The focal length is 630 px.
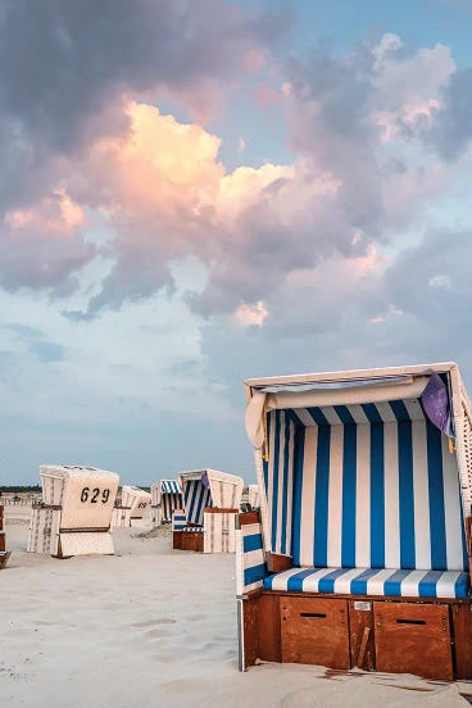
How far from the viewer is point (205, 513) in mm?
16074

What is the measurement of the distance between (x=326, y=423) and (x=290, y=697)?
270 centimetres

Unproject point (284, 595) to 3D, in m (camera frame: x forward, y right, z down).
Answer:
(4.90, 0.38, 1.90)

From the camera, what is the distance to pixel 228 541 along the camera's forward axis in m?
16.1

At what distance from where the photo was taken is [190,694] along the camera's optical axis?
403cm

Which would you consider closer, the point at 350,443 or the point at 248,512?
the point at 248,512

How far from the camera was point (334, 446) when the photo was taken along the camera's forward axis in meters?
6.10

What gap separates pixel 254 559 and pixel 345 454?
1.55m

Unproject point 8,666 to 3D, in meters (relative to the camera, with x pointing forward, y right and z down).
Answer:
(4.82, -1.78, 2.44)

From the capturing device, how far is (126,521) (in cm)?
2661

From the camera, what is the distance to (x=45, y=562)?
1251 centimetres

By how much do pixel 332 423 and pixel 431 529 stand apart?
4.29 ft

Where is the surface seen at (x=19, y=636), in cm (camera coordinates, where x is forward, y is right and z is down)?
(590, -206, 271)

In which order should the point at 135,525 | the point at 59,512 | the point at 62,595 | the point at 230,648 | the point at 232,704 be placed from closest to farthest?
the point at 232,704 → the point at 230,648 → the point at 62,595 → the point at 59,512 → the point at 135,525

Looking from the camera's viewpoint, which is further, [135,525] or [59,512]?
[135,525]

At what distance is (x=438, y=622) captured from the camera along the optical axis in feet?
14.6

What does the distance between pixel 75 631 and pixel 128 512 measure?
21.4 m

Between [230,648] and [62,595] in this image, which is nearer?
[230,648]

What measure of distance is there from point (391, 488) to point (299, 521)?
914mm

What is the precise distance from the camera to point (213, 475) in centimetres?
1731

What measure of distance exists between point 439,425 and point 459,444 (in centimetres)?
20

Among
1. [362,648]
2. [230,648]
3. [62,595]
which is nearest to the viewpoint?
[362,648]

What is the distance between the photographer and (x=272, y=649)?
488cm
